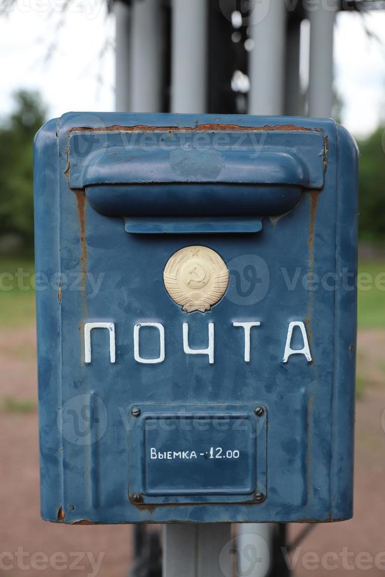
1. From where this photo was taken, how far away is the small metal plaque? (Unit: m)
around 0.995 m
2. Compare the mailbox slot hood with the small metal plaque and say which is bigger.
the mailbox slot hood
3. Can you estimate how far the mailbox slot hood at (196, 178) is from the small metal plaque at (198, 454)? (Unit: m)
around 0.313 m
